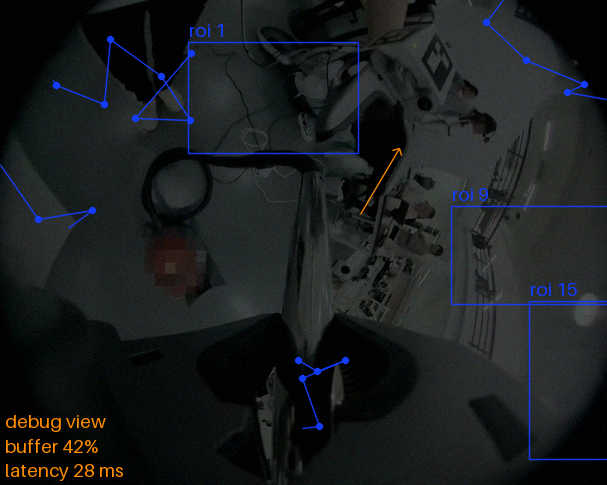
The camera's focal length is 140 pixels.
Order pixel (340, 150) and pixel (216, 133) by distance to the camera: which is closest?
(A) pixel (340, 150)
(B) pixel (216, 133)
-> B
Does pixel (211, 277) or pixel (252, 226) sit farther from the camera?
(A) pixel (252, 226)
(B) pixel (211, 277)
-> A
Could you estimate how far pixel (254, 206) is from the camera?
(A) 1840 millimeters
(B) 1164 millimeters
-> B
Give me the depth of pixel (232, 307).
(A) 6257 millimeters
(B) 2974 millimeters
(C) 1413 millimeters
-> C
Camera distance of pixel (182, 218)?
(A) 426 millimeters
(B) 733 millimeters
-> B
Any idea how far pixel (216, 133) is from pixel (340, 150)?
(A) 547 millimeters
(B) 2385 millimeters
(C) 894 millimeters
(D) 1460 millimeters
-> D
